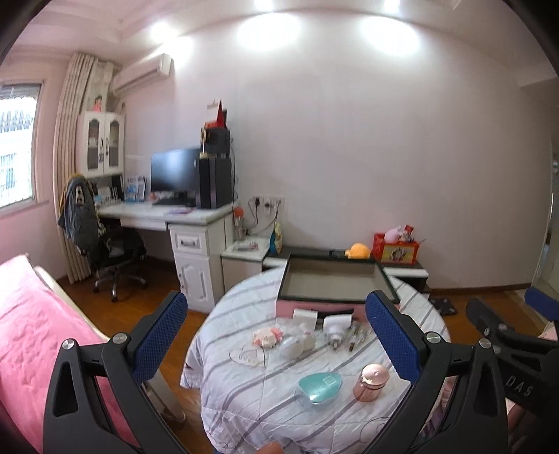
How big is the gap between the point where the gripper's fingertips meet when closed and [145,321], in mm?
79

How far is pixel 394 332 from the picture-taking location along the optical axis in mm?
73

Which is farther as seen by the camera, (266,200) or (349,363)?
(266,200)

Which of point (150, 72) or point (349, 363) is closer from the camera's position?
point (349, 363)

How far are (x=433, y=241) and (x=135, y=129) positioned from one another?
311.6 cm

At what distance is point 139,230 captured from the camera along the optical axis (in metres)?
2.078

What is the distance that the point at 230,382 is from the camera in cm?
27.8

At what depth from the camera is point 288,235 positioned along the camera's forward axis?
5.656 feet

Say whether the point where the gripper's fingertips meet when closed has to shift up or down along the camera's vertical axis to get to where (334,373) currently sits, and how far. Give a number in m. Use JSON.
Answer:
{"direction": "down", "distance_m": 0.185}

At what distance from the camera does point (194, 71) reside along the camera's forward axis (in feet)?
4.941

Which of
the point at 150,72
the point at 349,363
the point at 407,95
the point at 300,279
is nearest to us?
the point at 349,363

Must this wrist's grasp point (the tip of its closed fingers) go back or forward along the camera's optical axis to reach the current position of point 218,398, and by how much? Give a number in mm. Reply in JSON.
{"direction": "forward", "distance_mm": 135}

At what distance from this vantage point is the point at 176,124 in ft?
5.496

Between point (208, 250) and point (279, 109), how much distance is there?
1167mm

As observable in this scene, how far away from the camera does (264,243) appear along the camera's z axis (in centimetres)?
164.8

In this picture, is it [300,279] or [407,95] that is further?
[407,95]

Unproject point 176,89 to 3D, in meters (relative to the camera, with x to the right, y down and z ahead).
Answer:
(-0.943, -1.355, 1.587)

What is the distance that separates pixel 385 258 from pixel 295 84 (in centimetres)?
147.7

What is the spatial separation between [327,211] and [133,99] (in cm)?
240.7

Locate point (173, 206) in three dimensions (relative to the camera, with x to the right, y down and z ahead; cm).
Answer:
(-79.8, -18.7, 157.6)

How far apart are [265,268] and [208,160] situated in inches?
32.37

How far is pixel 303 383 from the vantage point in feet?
0.813

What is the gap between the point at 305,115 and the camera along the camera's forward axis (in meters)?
1.449

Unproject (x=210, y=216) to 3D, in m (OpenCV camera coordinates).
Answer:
(-0.393, -0.083, 1.296)

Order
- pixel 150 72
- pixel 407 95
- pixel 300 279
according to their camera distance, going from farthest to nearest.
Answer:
pixel 150 72, pixel 407 95, pixel 300 279

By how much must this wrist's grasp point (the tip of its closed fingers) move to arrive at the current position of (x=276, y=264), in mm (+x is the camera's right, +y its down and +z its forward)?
(13, 194, 1277)

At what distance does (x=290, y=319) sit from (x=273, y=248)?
112.7 centimetres
